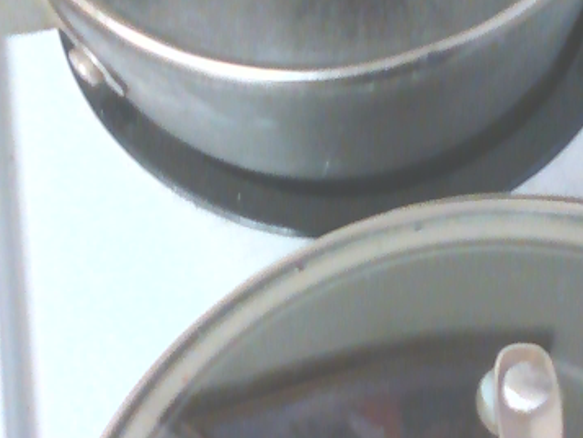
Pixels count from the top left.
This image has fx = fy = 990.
The range from the camera to the spot at pixel <511, 105> is 27.1 cm.
Measured point to point, the spot at pixel <90, 350> and the spot at pixel <231, 175> are 6.6 cm apart.
The spot at pixel <231, 175> has a depth from the camera of 29.2 cm.
The spot at pixel <90, 350> appears at a camera distance of 29.2 cm.
